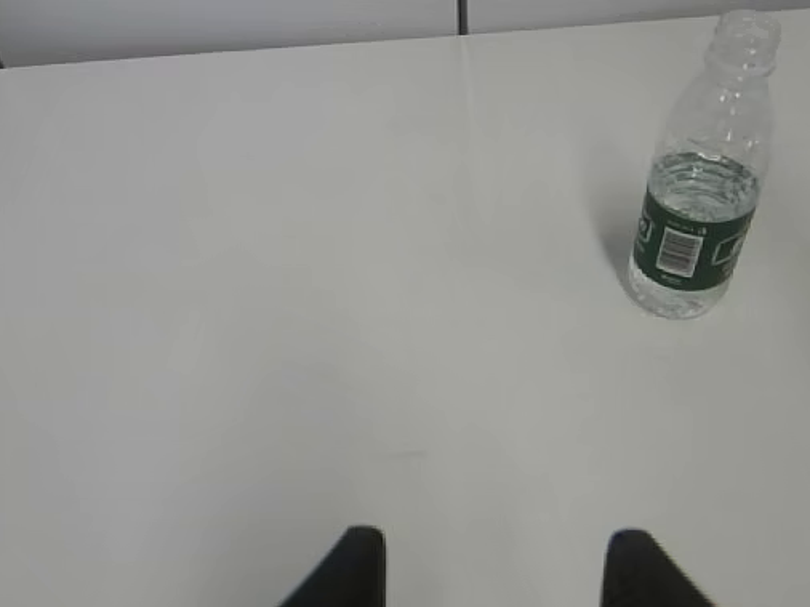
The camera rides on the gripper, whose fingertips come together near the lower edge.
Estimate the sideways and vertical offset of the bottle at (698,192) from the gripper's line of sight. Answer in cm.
9.9cm right / 1.3cm up
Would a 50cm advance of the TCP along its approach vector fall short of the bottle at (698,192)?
no
